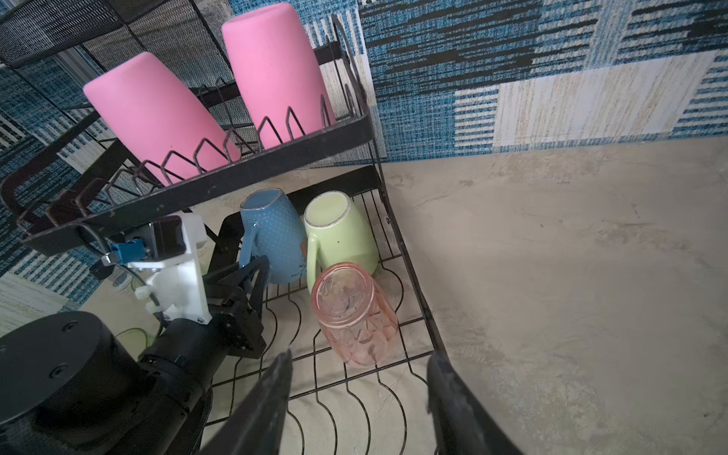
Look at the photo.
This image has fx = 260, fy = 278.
### What is the remaining forward travel for the fingers to reach the blue mug? I need it in cm. Answer in JSON.
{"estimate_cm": 22.4}

### How far to go forward till I'm level with the dish rack at [342, 394]? I need it in cm. Answer in JSON.
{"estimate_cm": 11.7}

### Relative to the TCP, is the dish rack at [342, 394] off to the right? Answer in JSON.
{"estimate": false}

### Should you shift left or right to be lined up with the blue mug? Answer in JSON.
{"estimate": "left"}

